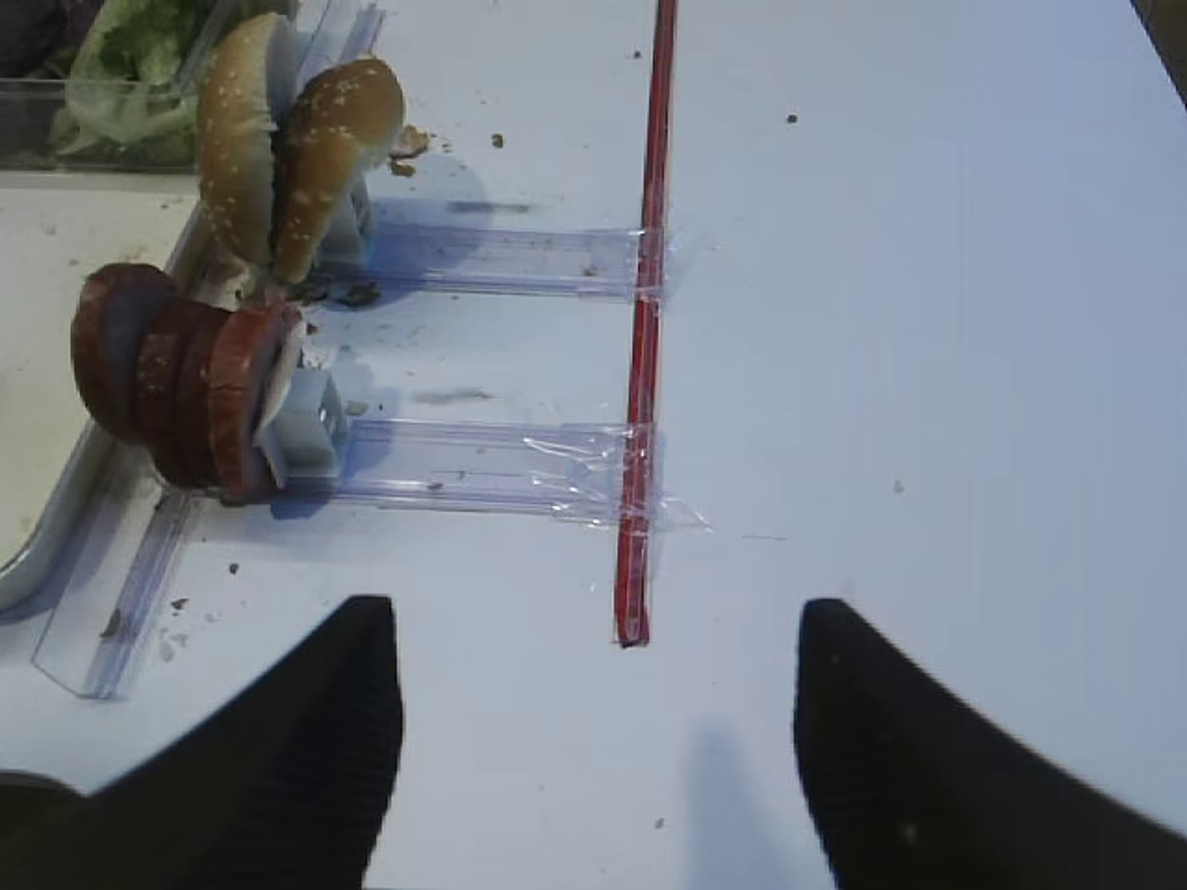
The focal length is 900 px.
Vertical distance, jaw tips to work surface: 17.0 cm.
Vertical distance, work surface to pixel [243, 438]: 5.0 cm.
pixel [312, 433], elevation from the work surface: 3.3 cm.
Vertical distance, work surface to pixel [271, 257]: 4.0 cm.
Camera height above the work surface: 28.6 cm.
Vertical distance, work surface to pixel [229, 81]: 10.2 cm.
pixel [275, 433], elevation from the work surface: 3.9 cm.
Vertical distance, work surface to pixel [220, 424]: 5.4 cm.
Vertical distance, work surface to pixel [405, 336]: 0.0 cm.
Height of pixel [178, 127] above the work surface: 2.8 cm.
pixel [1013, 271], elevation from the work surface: 0.0 cm.
